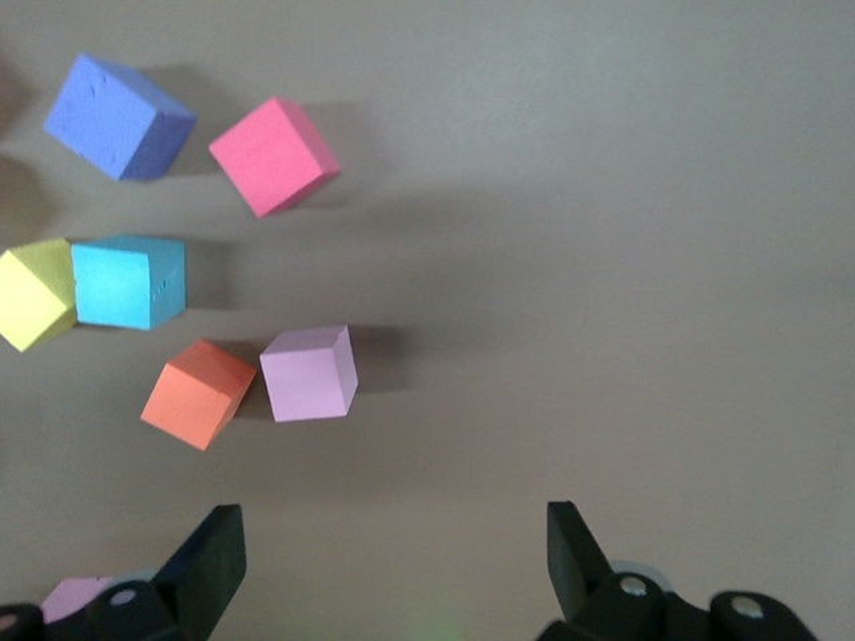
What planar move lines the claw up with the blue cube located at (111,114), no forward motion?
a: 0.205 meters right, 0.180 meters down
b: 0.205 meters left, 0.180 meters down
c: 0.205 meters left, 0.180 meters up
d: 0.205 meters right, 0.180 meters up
c
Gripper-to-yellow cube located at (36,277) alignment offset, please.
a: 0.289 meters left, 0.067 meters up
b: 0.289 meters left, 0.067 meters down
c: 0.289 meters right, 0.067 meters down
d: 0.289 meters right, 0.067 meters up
a
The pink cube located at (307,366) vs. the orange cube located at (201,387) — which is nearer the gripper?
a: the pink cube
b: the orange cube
a
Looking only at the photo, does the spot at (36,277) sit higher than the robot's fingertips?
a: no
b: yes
b
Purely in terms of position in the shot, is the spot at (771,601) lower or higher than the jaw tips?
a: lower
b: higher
a
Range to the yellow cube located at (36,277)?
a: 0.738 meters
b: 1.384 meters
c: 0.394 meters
c
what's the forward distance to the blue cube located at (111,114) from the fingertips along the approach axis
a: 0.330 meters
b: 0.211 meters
b
